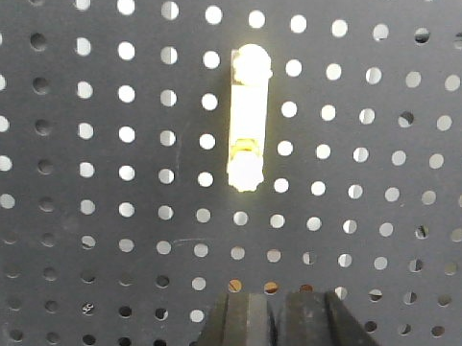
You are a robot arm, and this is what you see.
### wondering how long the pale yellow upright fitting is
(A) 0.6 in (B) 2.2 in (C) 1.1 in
B

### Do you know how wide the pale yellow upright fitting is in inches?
0.6 in

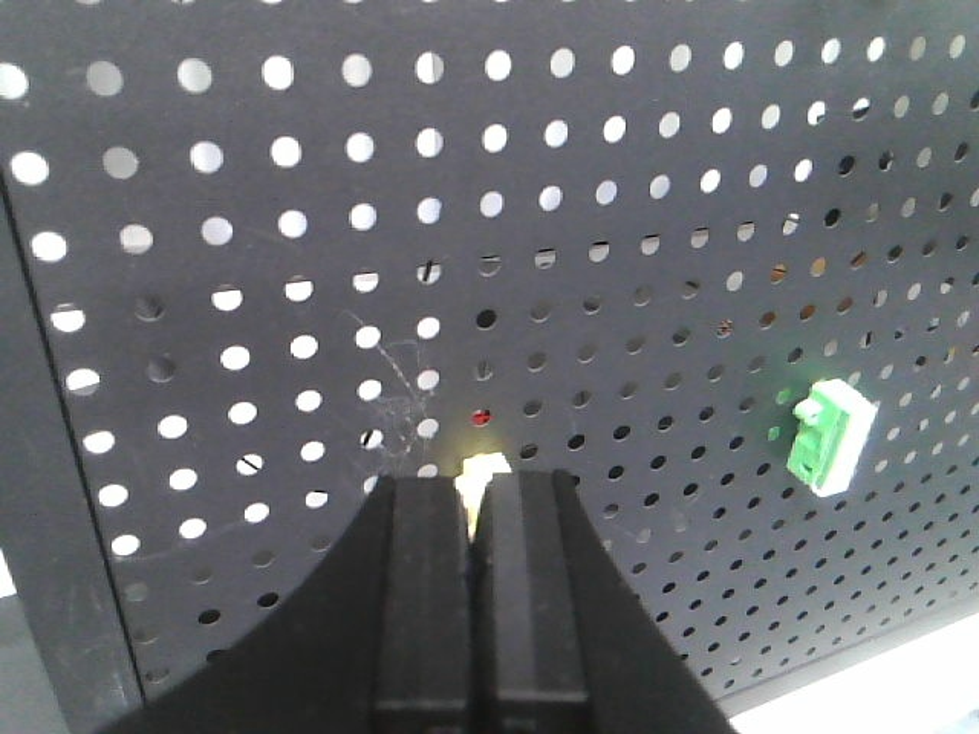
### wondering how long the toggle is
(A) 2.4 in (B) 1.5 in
B

